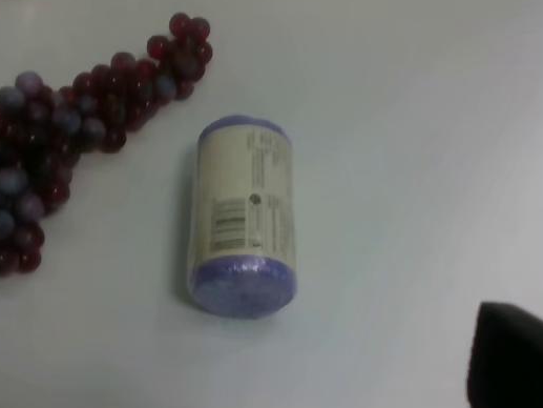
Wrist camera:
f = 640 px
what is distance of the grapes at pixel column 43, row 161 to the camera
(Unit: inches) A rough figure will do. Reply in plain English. From the viewpoint of this photo, the grapes at pixel column 43, row 161 are 16 inches away.
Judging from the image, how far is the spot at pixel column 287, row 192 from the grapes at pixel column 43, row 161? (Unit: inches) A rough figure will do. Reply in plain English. Straight-line distance, the spot at pixel column 287, row 192 to the grapes at pixel column 43, row 161: 6 inches.
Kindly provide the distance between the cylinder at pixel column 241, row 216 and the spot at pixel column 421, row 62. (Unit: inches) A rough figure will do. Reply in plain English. The spot at pixel column 421, row 62 lies at a distance from the cylinder at pixel column 241, row 216 of about 10 inches.
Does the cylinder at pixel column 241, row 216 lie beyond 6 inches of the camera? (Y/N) Y
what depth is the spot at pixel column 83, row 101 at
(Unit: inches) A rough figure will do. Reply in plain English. Measured from the camera, the spot at pixel column 83, row 101 is 17 inches away.
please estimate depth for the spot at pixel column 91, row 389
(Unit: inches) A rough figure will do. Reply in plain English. The distance from the camera to the spot at pixel column 91, row 389 comes out to 14 inches.
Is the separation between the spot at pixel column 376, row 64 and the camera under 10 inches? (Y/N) N
